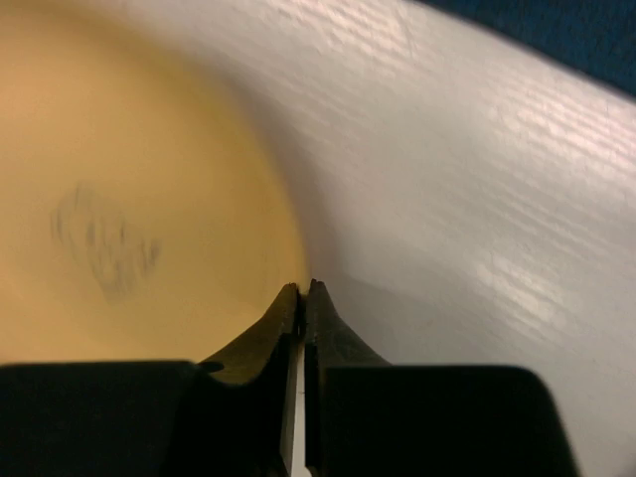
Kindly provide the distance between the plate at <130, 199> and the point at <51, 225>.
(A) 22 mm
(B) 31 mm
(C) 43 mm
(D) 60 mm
C
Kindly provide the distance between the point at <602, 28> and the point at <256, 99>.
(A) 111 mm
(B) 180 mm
A
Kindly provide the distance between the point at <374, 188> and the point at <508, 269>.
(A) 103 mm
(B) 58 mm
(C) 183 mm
B
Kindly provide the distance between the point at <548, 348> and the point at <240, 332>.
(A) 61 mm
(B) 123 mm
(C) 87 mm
B
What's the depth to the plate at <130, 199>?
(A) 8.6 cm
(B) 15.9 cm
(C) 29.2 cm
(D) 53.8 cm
B
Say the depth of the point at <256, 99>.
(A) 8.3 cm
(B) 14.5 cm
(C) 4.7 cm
B
